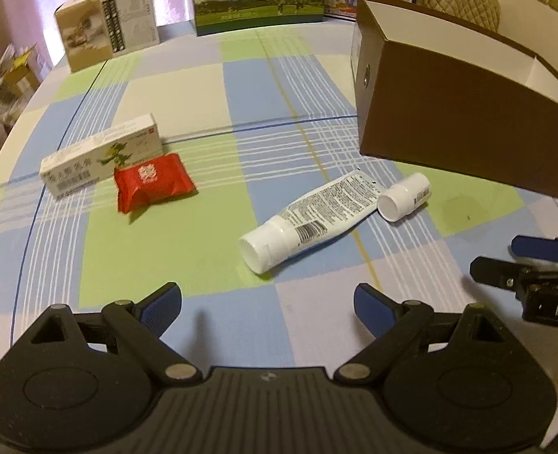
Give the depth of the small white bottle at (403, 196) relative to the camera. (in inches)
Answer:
Somewhere near 8.6 inches.
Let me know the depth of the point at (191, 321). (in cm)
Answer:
Close to 18.2 centimetres.
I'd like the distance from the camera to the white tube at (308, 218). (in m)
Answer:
I'd say 0.210 metres.
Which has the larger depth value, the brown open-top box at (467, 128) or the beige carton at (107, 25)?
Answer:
The beige carton is the more distant one.
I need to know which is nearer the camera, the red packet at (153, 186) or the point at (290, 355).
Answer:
I'd say the point at (290, 355).
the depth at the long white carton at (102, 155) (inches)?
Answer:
The long white carton at (102, 155) sits about 9.3 inches away.
